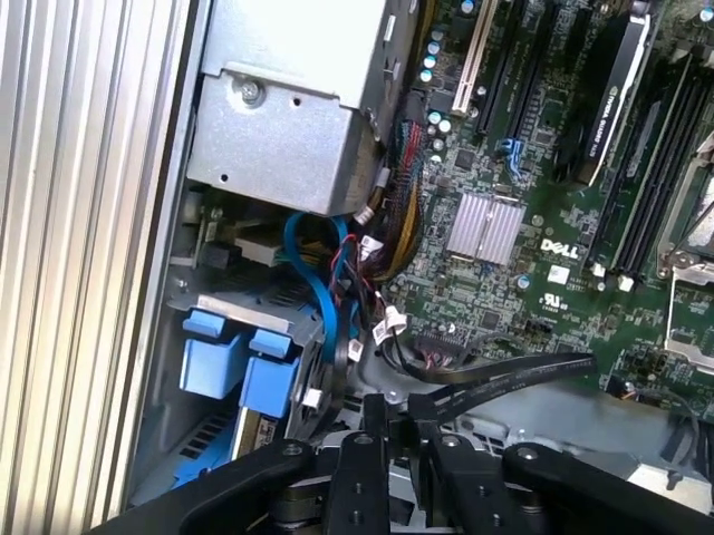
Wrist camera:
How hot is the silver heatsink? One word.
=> Unknown
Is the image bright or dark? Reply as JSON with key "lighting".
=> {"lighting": "bright"}
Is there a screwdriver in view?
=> No, there is no screwdriver in view.
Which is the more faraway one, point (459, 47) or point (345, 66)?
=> point (459, 47)
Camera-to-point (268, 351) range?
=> 195 mm
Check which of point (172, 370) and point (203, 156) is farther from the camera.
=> point (172, 370)
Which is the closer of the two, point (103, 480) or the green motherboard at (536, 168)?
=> point (103, 480)
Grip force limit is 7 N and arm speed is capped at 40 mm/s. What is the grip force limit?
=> The grip force limit is 7 N.
